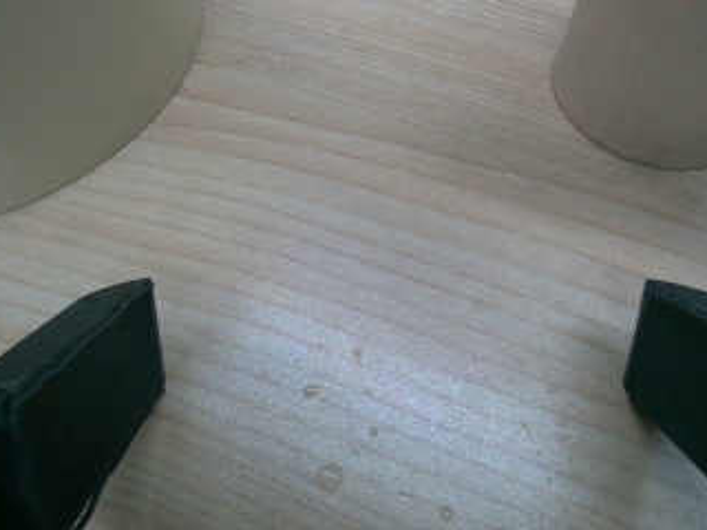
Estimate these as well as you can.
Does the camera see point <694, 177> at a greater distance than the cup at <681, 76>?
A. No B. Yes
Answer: B
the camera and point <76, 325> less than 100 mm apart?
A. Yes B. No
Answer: A
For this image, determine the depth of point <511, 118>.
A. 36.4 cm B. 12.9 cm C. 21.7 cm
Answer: B
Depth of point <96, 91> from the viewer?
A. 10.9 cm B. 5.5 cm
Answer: A
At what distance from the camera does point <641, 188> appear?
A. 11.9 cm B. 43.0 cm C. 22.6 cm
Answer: A
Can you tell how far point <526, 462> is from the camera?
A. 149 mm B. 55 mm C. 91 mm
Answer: C
